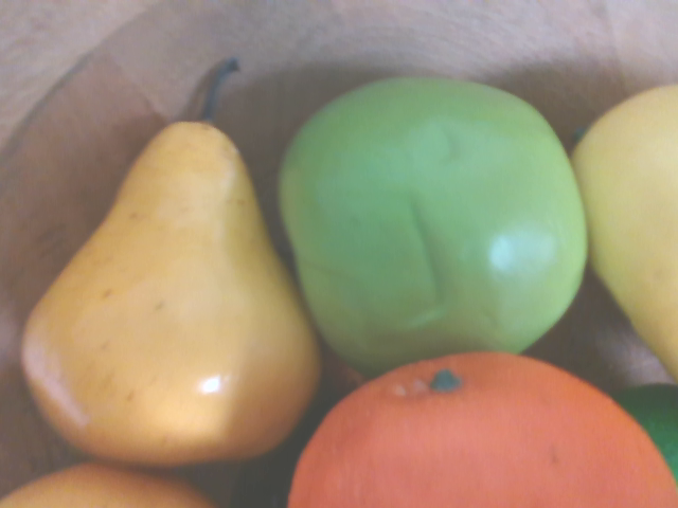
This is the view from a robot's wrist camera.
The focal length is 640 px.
Question: Tell me the distance from the viewpoint to the green apple near (434, 221). In inches, please. A rough figure will do. Just the number.
Answer: 5

Question: Which is nearer to us in this shot, the yellow pear near (159, 307) or the surface at (75, 134)?
Answer: yellow pear near (159, 307)

Question: closest to cam between the surface at (186, 436) and the surface at (296, 62)?
Answer: surface at (186, 436)

Question: depth from camera for the surface at (558, 347)
In inches, please. A rough figure will do. Just the number.
Answer: 7

Question: Tell me how far into the scene the surface at (158, 414) sits, measured from the camera. In inches, please. A rough figure will do. Just the number.
Answer: 5

Question: What's the depth to the surface at (435, 184) (inches)? A rough figure will do. Just the number.
Answer: 5

Question: Checking: how far is the yellow pear near (159, 307) from the surface at (558, 347) (inches)? A rough figure will do. Just the number.
Answer: 4

